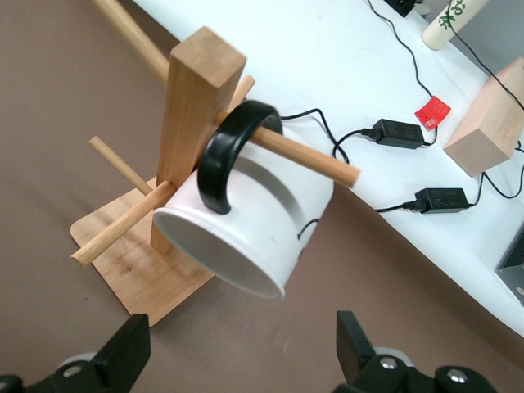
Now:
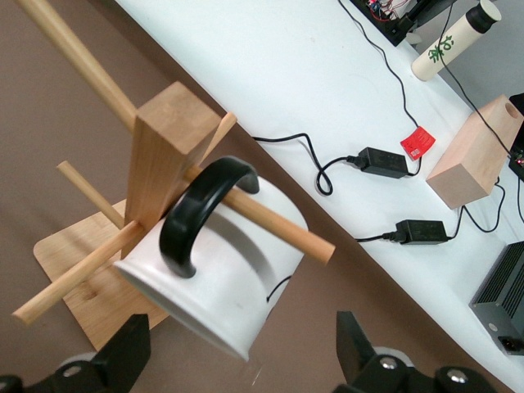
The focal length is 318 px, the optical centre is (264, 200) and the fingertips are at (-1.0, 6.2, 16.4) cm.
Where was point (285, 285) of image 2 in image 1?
[313, 227]
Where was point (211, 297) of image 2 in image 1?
[247, 231]
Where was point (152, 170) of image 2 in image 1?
[185, 115]
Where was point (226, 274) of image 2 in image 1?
[259, 211]
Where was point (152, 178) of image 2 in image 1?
[185, 124]
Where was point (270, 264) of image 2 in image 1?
[299, 204]
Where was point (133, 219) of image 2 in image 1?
[165, 179]
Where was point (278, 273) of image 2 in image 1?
[307, 213]
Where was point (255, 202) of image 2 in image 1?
[282, 137]
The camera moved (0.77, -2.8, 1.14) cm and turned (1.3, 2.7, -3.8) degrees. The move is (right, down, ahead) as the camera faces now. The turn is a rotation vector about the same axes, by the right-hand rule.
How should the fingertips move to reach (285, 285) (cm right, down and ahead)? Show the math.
Same point in image 1: (313, 227)
Lens distortion: small
Corrected for the turn = (313, 227) rotated by (-1.3, -2.7, 3.8) degrees = (296, 237)
Parallax in y = 237 - 285 = -48 px
Pixels from centre = 237 - 200 = 37 px
Depth = (focal length * move down - pixels from centre * move ahead) / parallax = (318 * (-2.8) - 37 * 1.14) / (-48) = (-890.4 - 42.18) / (-48) = -932.58 / (-48) = 19.4 cm
Right of the camera = (x - centre x) * depth / focal length = (285 - 264) * 19.4 / 318 = 1.3 cm
Down from the camera = (y - centre y) * depth / focal length = (285 - 200) * 19.4 / 318 = 5.2 cm
Offset = (right, down, depth) - fingertips = (1.3, 5.2, 19.4) - (-1.0, 6.2, 16.4) = (2.3, -1.0, 3.0) cm
Would the fingertips close on that exact spot? no
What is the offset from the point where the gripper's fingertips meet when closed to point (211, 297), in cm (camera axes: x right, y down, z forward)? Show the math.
Same point in image 1: (247, 231)
Lens distortion: small
Corrected for the turn = (247, 231) rotated by (-1.3, -2.7, 3.8) degrees = (230, 237)
Parallax in y = 237 - 297 = -60 px
Pixels from centre = 237 - 200 = 37 px
Depth = (focal length * move down - pixels from centre * move ahead) / parallax = (318 * (-2.8) - 37 * 1.14) / (-60) = (-890.4 - 42.18) / (-60) = -932.58 / (-60) = 15.5 cm
Right of the camera = (x - centre x) * depth / focal length = (211 - 264) * 15.5 / 318 = -2.6 cm
Down from the camera = (y - centre y) * depth / focal length = (297 - 200) * 15.5 / 318 = 4.7 cm
Offset = (right, down, depth) - fingertips = (-2.6, 4.7, 15.5) - (-1.0, 6.2, 16.4) = (-1.6, -1.5, -0.9) cm
Would the fingertips close on that exact spot? maybe
